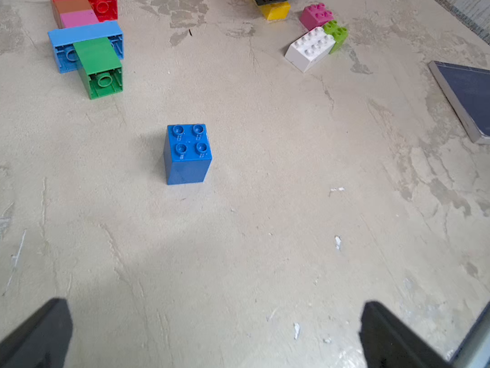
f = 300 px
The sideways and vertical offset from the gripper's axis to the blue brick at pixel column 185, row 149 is 26mm left and 21mm down.
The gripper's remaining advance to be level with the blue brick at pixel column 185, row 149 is 142mm.
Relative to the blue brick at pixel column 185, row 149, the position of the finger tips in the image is lower.
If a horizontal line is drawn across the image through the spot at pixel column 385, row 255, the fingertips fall below it.
